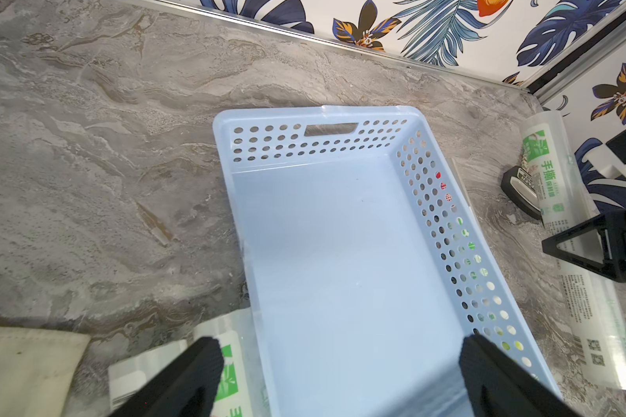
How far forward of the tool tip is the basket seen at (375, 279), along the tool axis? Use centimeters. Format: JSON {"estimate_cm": 18.3}
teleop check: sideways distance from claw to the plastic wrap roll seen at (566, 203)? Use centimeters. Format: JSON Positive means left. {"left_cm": -27.9}
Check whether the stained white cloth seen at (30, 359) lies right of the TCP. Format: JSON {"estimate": false}
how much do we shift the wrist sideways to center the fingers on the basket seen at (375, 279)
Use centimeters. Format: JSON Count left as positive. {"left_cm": -3.9}
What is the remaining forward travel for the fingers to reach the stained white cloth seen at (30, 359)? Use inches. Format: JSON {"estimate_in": 2.1}
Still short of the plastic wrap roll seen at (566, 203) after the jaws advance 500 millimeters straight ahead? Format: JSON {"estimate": false}
